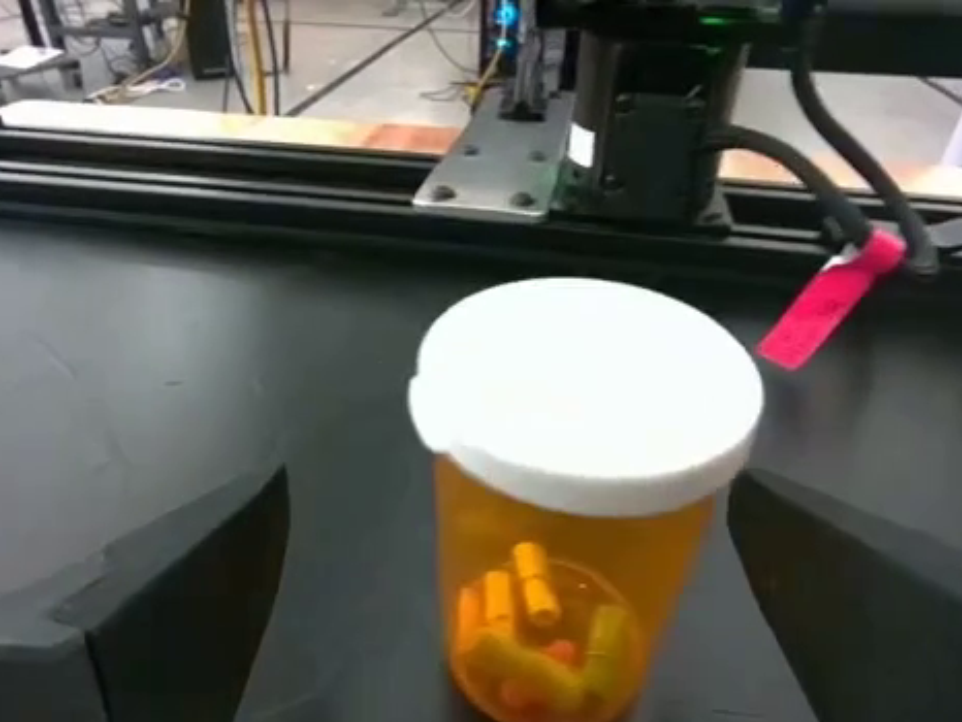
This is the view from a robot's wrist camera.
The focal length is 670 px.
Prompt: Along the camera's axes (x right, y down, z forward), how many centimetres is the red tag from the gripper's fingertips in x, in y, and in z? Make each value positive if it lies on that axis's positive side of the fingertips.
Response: (10.2, -4.6, 8.2)

